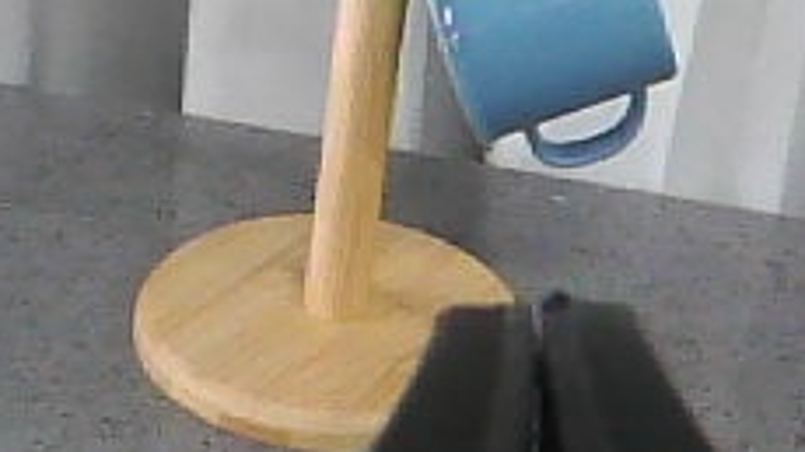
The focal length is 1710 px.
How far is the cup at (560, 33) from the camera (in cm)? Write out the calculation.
Physical size ≈ 6.8 cm
Opposite edges: (446, 63), (660, 8)
Apparent size = √((660 - 446)² + (63 - 8)²) = 221 px
Depth = focal length · physical size / apparent size = 1710 · 6.8 / 221 = 52.6 cm
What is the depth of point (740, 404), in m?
0.583
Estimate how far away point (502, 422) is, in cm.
9.5
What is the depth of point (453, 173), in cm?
70.8
